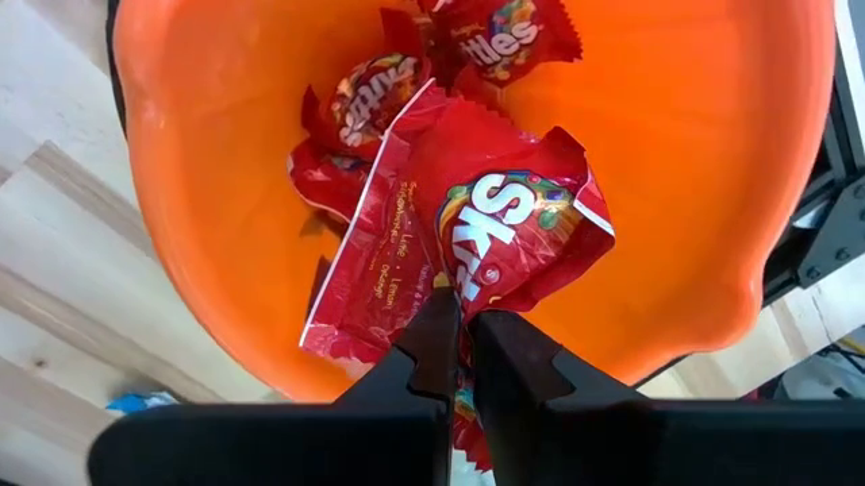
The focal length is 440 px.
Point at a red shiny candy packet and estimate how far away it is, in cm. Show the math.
Location: (511, 34)
Edge pixels: (452, 43), (580, 43)
Span in pixels = 580 - 452 = 128 px
True span ≈ 5.0 cm
Depth = focal length * true span / span in pixels = 440 * 5.0 / 128 = 17.2 cm
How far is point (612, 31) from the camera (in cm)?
14.5
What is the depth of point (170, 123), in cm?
9.0
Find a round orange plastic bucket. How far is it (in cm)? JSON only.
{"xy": [692, 100], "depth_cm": 13.2}
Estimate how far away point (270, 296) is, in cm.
12.9
